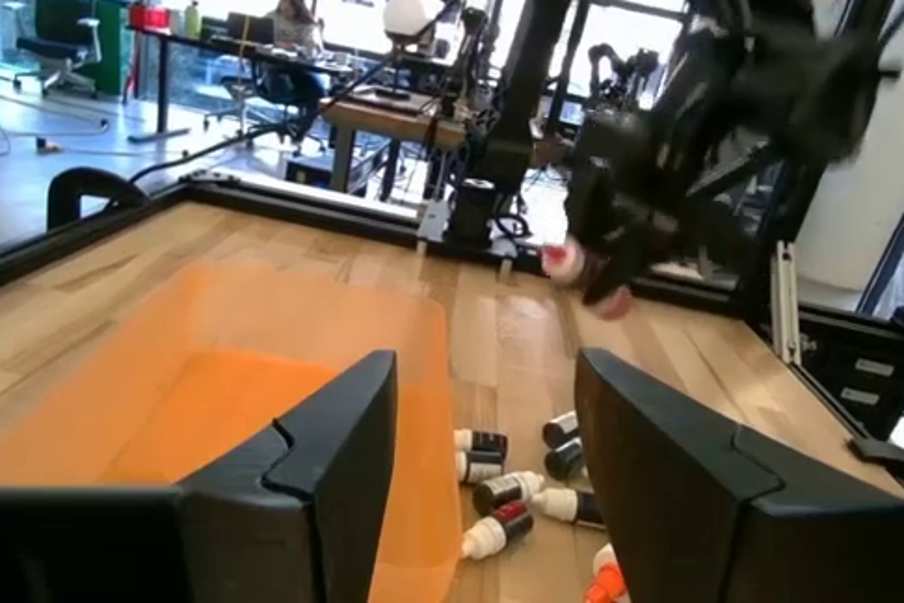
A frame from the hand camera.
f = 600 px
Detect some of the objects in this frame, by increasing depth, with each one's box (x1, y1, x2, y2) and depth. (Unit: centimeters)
1. small black bottle: [461, 501, 534, 560]; 31.9 cm
2. small black bottle: [472, 471, 545, 516]; 33.8 cm
3. small black bottle: [530, 489, 605, 529]; 34.7 cm
4. small black bottle: [456, 450, 504, 484]; 36.0 cm
5. small black bottle: [454, 428, 508, 460]; 38.3 cm
6. small black bottle: [543, 437, 584, 480]; 38.4 cm
7. small black bottle: [541, 411, 578, 449]; 41.3 cm
8. wooden table: [324, 93, 465, 201]; 192.7 cm
9. black office chair: [205, 61, 299, 138]; 375.7 cm

